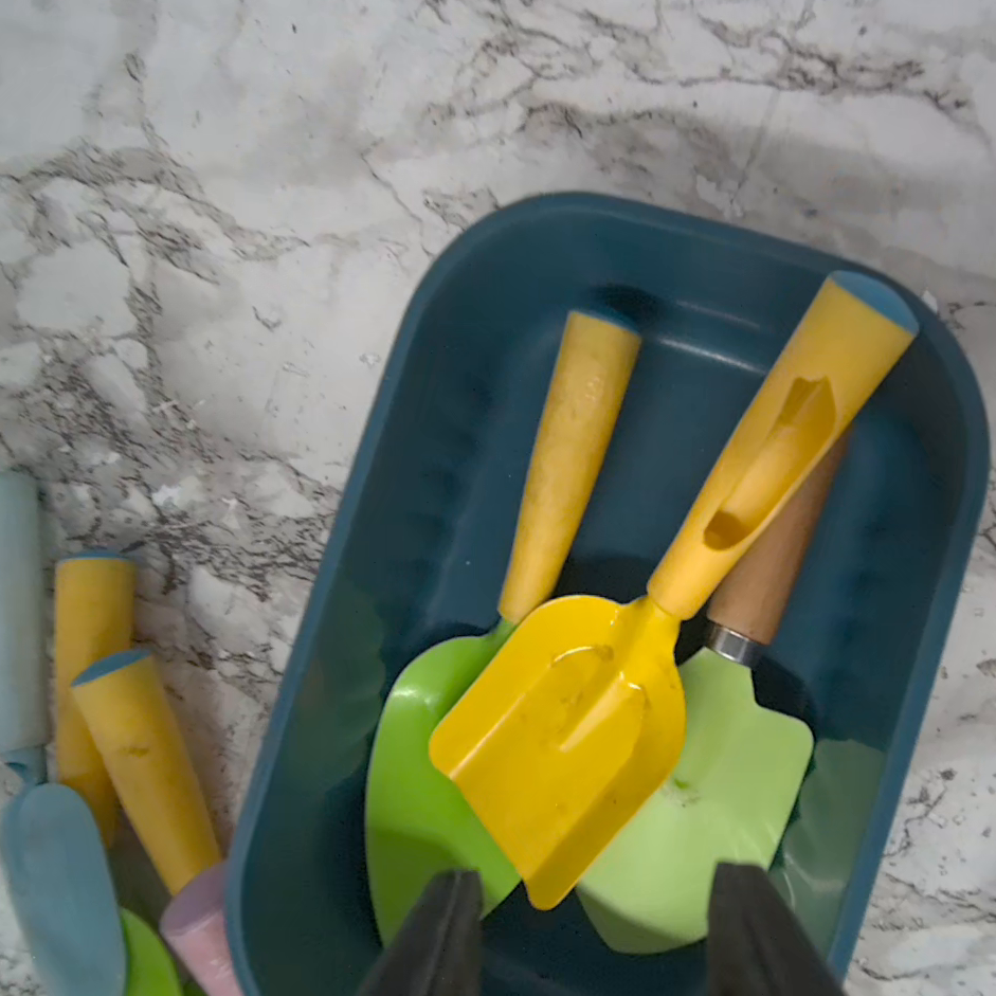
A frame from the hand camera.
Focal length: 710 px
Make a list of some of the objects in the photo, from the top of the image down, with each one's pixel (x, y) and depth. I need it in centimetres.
1. yellow toy shovel: [579, 717]; 21.5 cm
2. green shovel: [731, 792]; 23.1 cm

